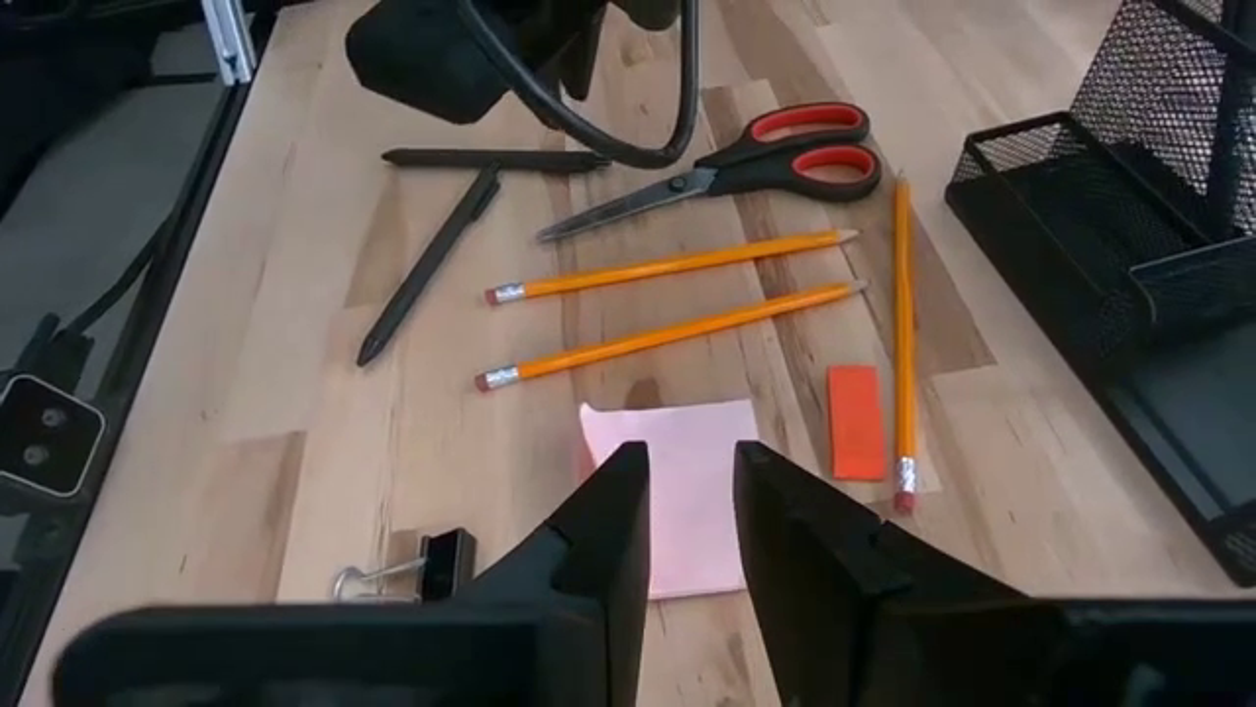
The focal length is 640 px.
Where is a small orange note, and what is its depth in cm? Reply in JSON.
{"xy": [860, 425], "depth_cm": 25.9}
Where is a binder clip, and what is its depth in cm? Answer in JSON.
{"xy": [424, 566], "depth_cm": 24.1}
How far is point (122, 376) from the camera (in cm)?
31.7
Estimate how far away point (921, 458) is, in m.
0.251
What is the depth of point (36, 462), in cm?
26.1
